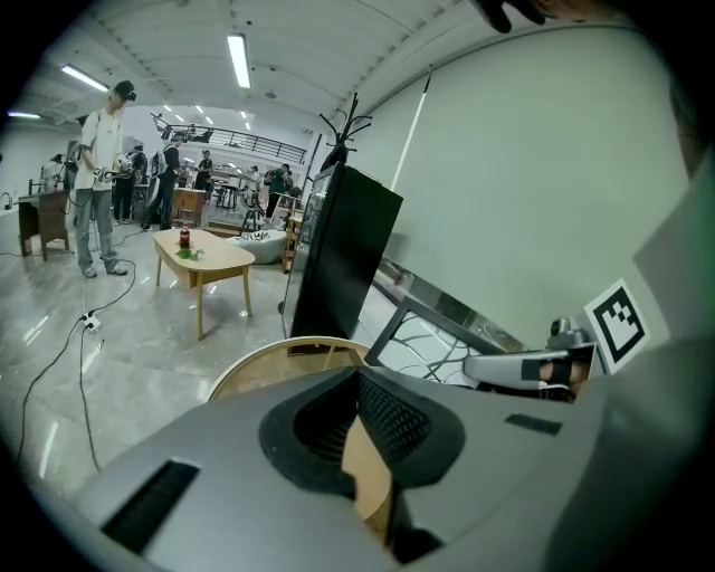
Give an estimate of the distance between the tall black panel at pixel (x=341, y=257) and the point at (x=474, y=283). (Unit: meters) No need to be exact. About 0.63 m, straight-line.
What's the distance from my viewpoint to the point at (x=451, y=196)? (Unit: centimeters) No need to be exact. 78 cm or so.
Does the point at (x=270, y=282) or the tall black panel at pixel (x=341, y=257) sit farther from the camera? The point at (x=270, y=282) is the farther one.
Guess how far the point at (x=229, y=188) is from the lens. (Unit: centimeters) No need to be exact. 388 cm.
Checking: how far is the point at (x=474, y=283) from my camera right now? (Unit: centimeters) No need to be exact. It's roughly 66 cm from the lens.
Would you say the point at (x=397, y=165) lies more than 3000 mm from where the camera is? no
